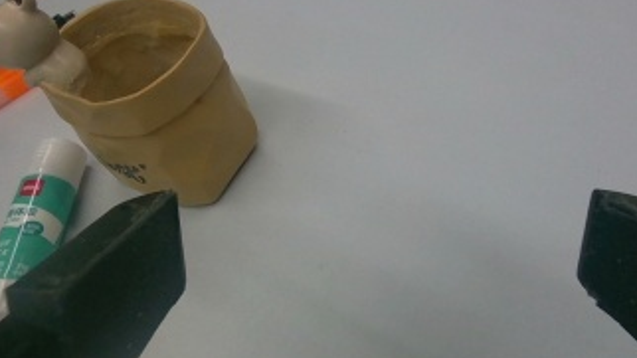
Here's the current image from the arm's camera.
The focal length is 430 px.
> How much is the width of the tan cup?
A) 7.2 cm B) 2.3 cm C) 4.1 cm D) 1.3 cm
A
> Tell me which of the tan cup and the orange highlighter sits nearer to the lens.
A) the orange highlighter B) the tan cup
B
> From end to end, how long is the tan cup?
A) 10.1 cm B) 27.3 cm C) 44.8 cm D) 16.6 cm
A
